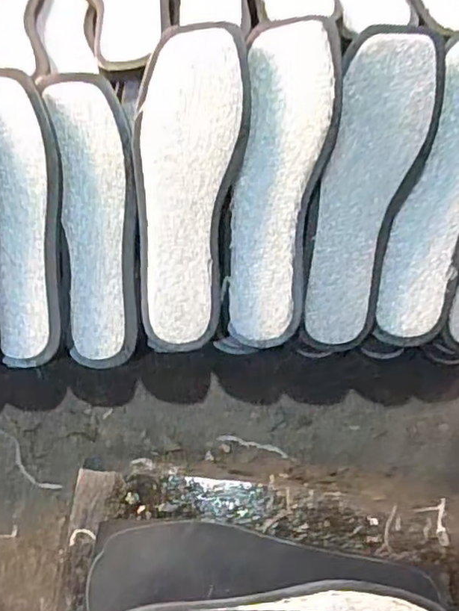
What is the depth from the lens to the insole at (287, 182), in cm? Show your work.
Opposite edges: (298, 18), (261, 349)
Physical size across the line of sight ≈ 27.2 cm
Apparent size = sqrt((298 - 261)^2 + (349 - 18)^2) = 333 px
Focal length ≈ 580 px
Distance from the camera = focal length * physical size / apparent size = 580 * 27.2 / 333 = 47.4 cm
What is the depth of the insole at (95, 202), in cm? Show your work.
Opposite edges: (80, 73), (113, 366)
Physical size across the line of sight ≈ 25.3 cm
Apparent size = sqrt((113 - 80)^2 + (366 - 73)^2) = 295 px
Distance from the camera = focal length * physical size / apparent size = 580 * 25.3 / 295 = 49.7 cm
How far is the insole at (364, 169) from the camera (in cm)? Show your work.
Opposite edges: (403, 26), (340, 350)
Physical size across the line of sight ≈ 27.3 cm
Apparent size = sqrt((403 - 340)^2 + (350 - 26)^2) = 330 px
Distance from the camera = focal length * physical size / apparent size = 580 * 27.3 / 330 = 48.0 cm
